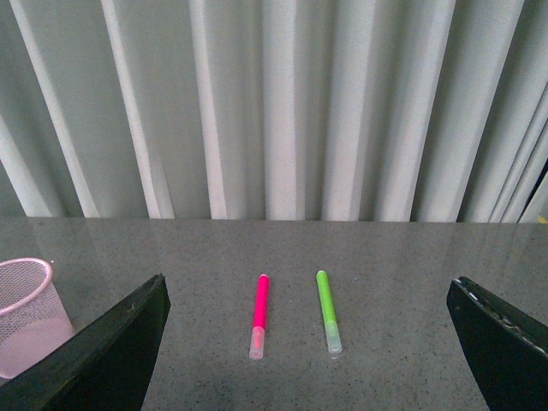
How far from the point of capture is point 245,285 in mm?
494

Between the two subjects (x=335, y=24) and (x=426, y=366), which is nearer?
(x=426, y=366)

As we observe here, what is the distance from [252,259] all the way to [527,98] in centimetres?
48.7

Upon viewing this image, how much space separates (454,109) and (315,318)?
0.398 meters

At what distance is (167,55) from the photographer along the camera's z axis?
0.545 meters

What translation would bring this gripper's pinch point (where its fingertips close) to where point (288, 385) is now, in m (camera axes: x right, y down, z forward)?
(0.007, 0.163, 0.256)

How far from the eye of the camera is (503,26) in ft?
1.536

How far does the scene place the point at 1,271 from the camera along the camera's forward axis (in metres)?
0.357

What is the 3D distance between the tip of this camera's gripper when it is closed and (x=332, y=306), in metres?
0.365

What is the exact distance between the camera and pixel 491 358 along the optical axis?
0.081 m

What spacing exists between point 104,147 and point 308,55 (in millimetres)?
394

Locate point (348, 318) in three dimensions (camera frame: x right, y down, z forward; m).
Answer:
(0.094, 0.139, 0.436)

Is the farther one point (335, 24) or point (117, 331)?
point (335, 24)

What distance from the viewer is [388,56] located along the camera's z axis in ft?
1.742

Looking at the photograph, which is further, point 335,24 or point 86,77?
point 86,77

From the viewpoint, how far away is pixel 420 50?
1.619 feet

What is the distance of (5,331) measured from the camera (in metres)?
0.312

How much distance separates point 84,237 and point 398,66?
0.610 metres

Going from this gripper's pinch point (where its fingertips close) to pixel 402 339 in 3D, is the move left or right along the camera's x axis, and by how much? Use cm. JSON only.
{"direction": "right", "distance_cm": 14.6}

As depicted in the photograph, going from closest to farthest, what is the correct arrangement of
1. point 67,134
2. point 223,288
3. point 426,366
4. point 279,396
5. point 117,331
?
1. point 117,331
2. point 279,396
3. point 426,366
4. point 223,288
5. point 67,134

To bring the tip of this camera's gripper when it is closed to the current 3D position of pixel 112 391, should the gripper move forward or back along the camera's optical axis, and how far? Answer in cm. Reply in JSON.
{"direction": "back", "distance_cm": 2.7}

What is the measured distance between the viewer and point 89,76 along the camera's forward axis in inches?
21.72

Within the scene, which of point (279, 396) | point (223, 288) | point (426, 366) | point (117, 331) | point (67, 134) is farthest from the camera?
point (67, 134)

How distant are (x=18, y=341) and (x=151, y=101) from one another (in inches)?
15.14

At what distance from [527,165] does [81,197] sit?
2.635 ft

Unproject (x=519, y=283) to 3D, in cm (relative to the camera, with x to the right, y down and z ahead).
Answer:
(36.1, 10.9, 49.7)

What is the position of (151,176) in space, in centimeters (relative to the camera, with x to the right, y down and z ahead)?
(-22.1, -5.9, 61.5)
